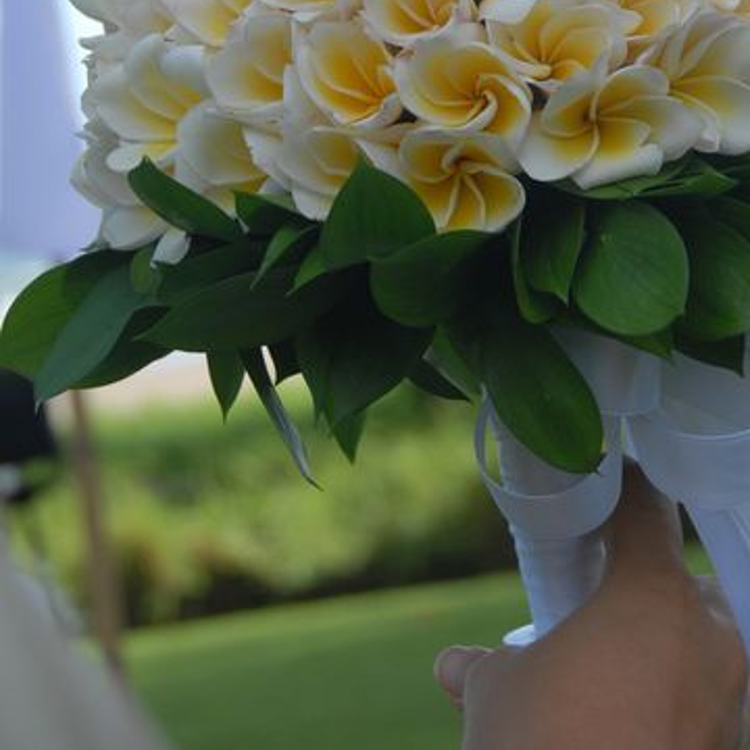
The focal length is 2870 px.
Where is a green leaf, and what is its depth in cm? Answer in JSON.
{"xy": [238, 315], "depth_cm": 93.9}
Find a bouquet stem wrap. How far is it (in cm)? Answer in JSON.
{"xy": [546, 557], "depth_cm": 103.1}
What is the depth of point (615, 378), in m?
0.961
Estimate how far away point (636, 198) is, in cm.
93.4
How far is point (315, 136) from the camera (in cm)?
92.8
